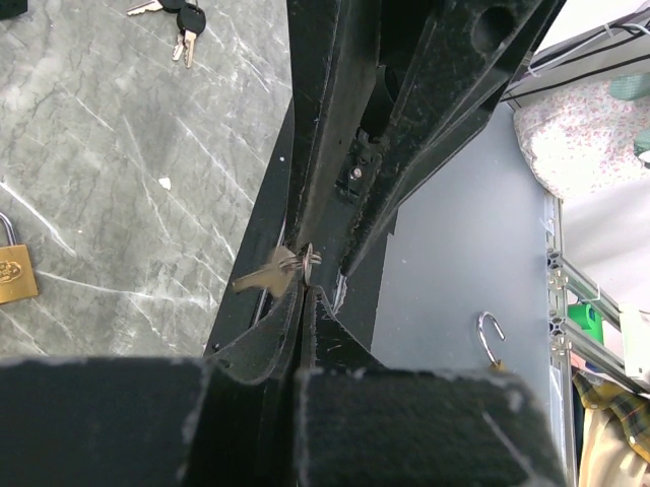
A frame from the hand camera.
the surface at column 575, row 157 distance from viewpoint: 68.5 cm.
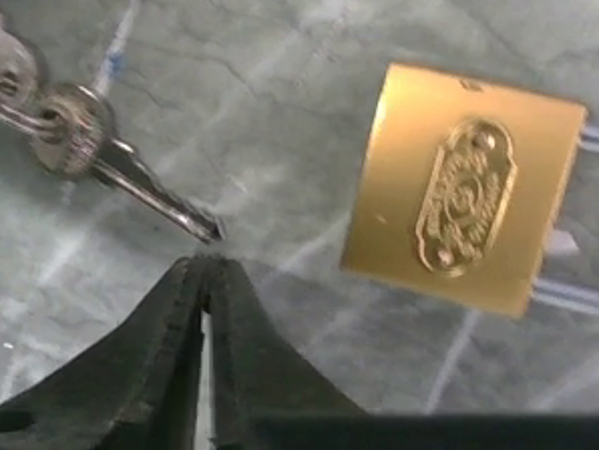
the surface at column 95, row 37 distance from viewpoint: 14.3 cm.
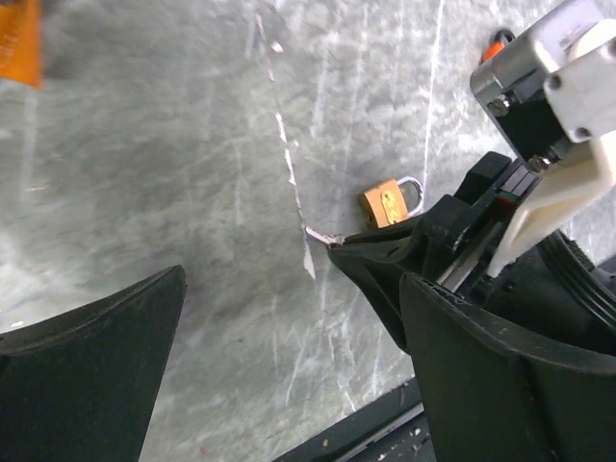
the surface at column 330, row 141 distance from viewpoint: 26.0 cm.
